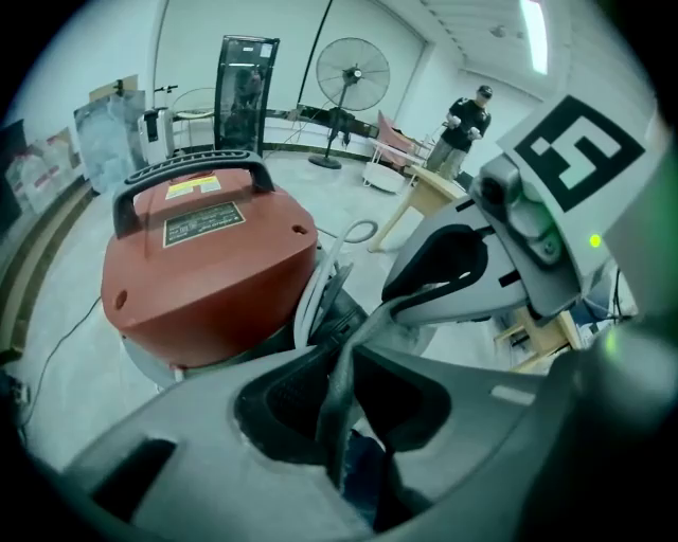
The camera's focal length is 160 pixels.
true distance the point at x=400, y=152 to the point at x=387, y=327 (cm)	158
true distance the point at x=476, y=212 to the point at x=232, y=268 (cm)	17
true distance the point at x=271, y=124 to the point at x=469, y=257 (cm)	233
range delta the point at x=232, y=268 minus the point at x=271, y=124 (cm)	-137
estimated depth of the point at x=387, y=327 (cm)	12
